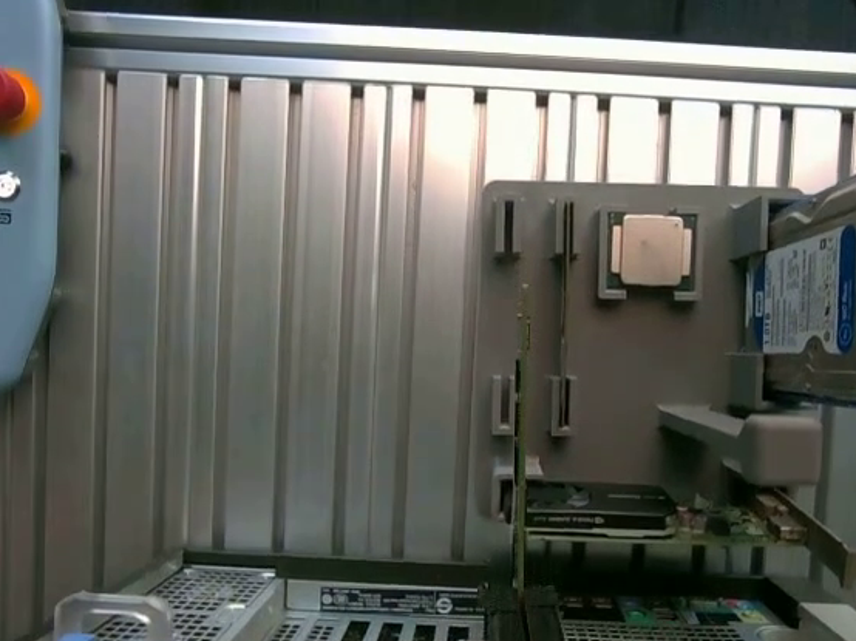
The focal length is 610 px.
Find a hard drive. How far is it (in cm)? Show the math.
Location: (849, 309)
Edges: (846, 402), (855, 176)
Span in pixels = √((855 - 846)² + (402 - 176)²) = 226 px
True span ≈ 10.2 cm
Depth = focal length × true span / span in pixels = 610 × 10.2 / 226 = 27.5 cm
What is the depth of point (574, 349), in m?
0.387
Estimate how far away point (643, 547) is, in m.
0.399
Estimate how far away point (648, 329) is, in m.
0.388
